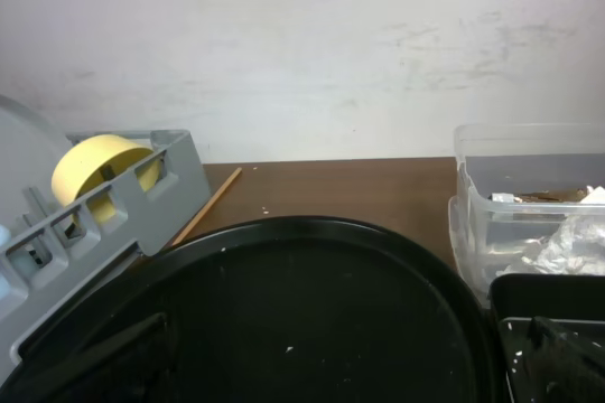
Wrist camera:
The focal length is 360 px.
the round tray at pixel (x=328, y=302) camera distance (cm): 33.5
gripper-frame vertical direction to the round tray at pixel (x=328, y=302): down
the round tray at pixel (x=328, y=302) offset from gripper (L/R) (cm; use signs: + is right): -2.0
